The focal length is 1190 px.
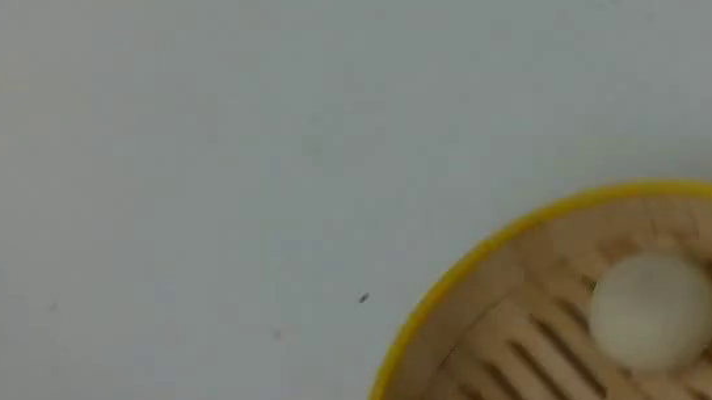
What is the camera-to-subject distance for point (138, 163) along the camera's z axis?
29.85 inches

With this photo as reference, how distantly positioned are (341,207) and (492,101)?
4.12 inches

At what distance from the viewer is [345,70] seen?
73.7 centimetres

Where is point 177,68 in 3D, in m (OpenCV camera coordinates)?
(-0.116, -0.086, 0.800)

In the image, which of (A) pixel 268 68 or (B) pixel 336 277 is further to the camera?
(A) pixel 268 68

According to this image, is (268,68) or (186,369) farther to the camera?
(268,68)

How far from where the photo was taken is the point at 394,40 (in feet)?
2.418

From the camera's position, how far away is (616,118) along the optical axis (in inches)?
24.74

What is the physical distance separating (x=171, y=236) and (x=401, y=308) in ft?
0.547

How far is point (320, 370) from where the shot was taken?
0.604m

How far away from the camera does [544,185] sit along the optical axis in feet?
2.032

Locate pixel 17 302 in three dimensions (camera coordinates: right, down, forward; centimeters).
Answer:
(-19.5, 6.0, 72.1)

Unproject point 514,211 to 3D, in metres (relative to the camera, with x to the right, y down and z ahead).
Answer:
(0.083, 0.006, 0.616)

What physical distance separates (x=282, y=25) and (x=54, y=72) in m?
0.173

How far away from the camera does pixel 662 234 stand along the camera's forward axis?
20.04 inches

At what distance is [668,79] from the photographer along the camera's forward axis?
63.1 cm

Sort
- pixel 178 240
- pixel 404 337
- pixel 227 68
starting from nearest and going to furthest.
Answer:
pixel 404 337, pixel 178 240, pixel 227 68

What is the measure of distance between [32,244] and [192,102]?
0.129 meters

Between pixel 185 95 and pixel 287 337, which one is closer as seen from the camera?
pixel 287 337

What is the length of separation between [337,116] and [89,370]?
20.0 centimetres

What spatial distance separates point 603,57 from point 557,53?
0.093ft

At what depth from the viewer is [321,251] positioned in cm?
65.4

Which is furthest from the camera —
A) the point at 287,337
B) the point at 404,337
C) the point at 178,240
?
the point at 178,240
